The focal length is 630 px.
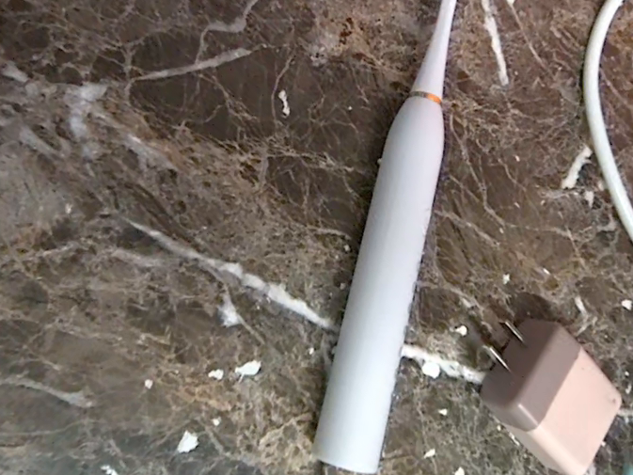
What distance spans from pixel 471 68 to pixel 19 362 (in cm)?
21.0

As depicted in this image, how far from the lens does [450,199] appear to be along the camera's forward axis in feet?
0.898

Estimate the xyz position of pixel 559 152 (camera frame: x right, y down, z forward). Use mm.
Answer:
(117, -39, 295)

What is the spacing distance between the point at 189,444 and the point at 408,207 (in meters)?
0.112

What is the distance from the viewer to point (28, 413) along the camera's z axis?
21.9 cm

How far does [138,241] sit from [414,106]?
116mm

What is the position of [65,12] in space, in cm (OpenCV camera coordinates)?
(-8.8, -7.6, 22.6)

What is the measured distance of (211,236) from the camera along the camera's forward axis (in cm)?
23.9

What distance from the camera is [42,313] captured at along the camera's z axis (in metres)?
0.220

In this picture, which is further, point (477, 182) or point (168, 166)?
point (477, 182)

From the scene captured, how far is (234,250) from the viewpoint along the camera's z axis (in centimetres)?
24.2

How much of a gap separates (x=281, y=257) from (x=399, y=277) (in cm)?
4.6

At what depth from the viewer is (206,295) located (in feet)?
0.780

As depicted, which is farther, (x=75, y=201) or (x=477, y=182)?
(x=477, y=182)

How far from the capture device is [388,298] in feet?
0.782

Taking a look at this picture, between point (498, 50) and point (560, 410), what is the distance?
0.151 metres

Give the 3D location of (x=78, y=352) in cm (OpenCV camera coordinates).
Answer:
(-7.9, 3.5, 22.4)

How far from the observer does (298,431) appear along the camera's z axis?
247 millimetres

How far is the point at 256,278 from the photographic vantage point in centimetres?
24.4

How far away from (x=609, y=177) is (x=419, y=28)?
112 millimetres
